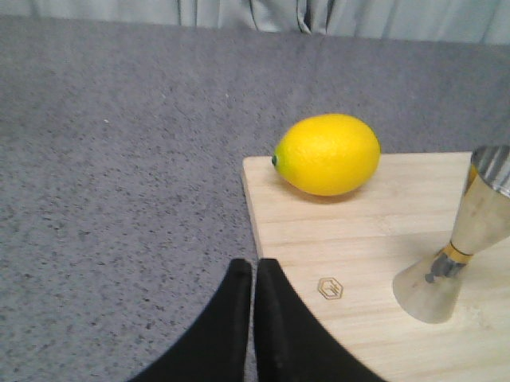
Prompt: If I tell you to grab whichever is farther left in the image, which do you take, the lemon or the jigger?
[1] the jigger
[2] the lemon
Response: [2] the lemon

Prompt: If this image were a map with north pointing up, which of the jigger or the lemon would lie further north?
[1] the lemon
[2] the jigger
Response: [1] the lemon

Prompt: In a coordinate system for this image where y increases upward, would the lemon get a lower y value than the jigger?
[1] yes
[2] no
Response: [2] no

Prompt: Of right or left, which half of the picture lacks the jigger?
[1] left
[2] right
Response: [1] left

